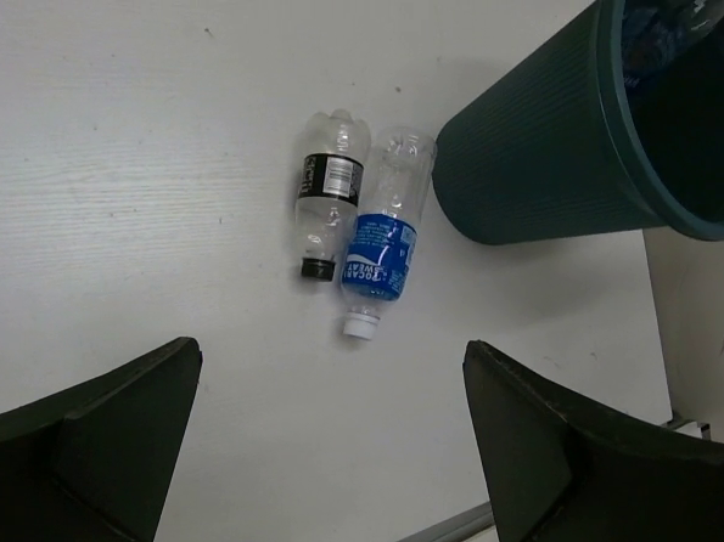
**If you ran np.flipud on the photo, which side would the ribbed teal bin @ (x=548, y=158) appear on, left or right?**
right

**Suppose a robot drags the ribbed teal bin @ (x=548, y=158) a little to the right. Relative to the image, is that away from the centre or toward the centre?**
away from the centre

